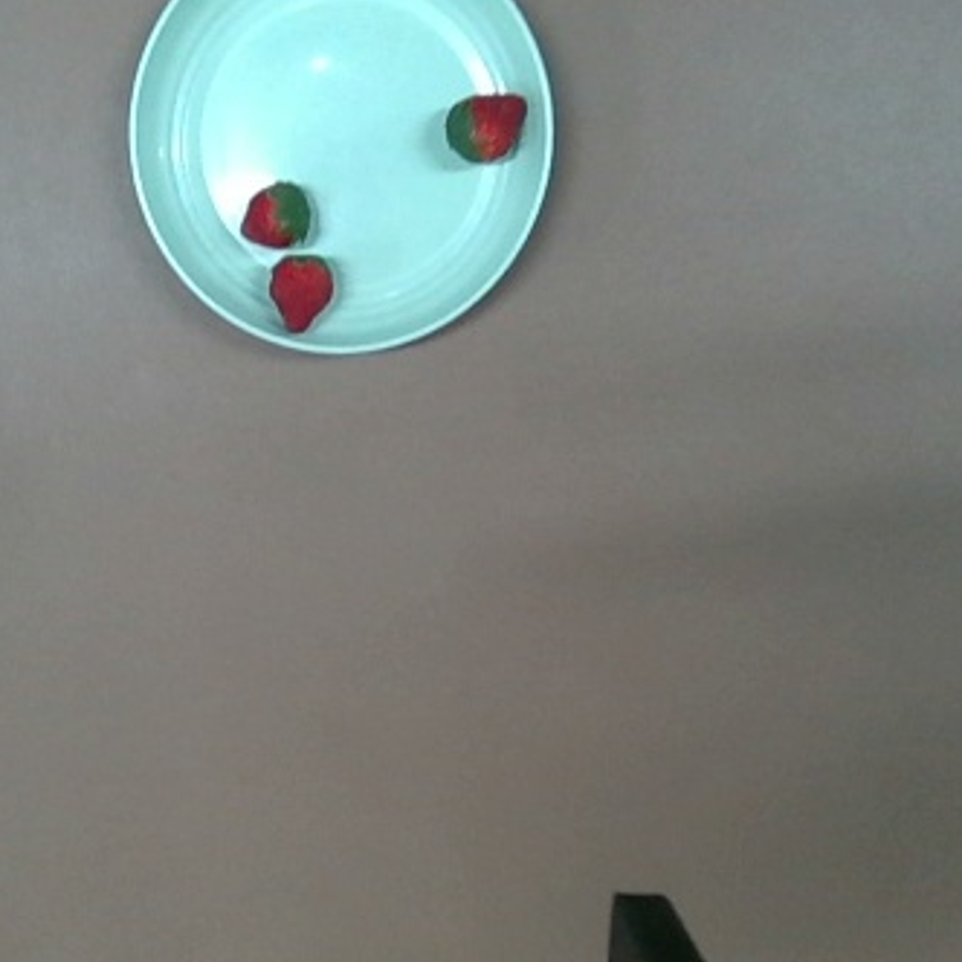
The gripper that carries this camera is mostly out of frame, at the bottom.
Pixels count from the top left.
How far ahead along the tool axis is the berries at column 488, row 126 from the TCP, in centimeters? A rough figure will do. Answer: 37 centimeters
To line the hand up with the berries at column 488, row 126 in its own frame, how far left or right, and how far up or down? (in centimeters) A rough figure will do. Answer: 7 centimeters to the right; 22 centimeters up
